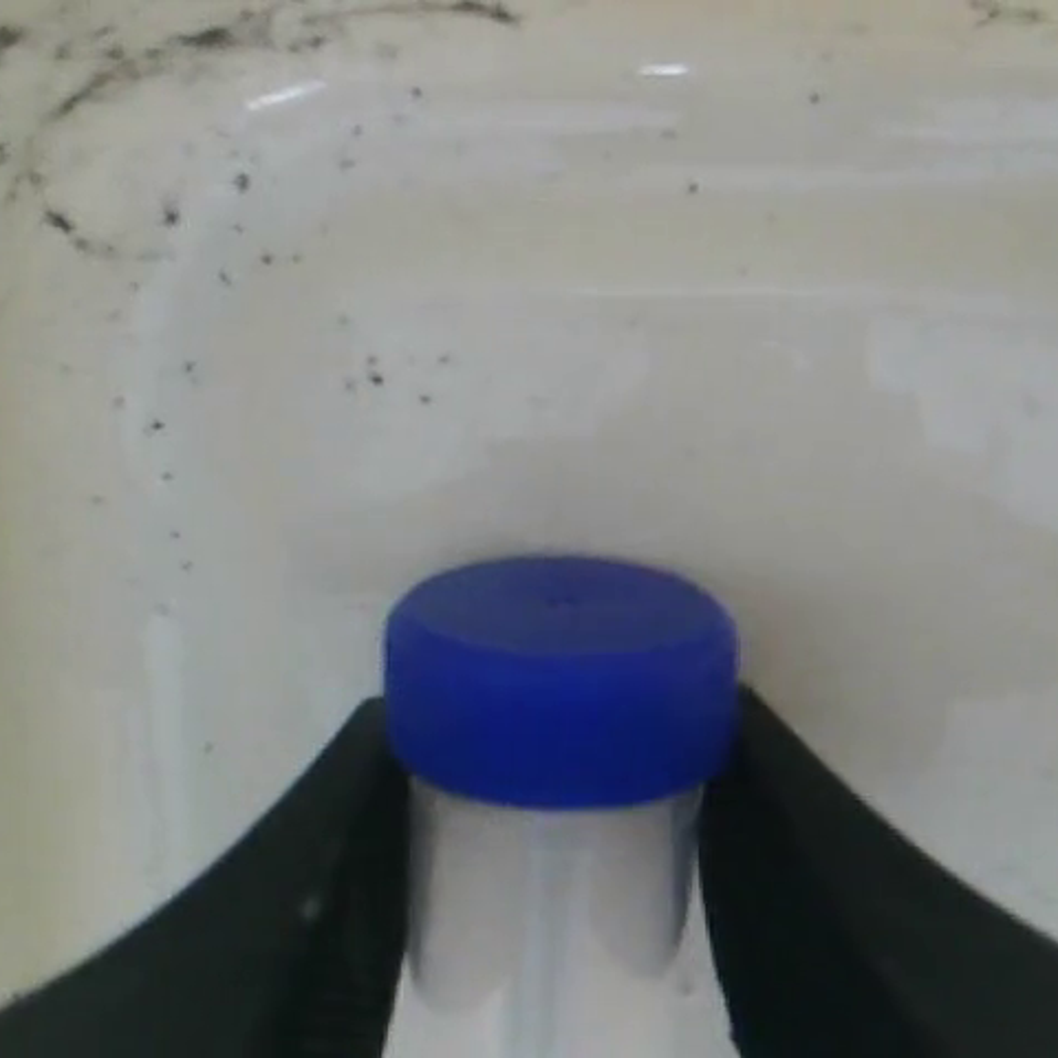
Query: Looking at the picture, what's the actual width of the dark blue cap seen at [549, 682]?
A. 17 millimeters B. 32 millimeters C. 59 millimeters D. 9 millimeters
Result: B
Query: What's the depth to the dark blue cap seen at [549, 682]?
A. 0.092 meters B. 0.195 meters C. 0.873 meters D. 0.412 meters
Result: A
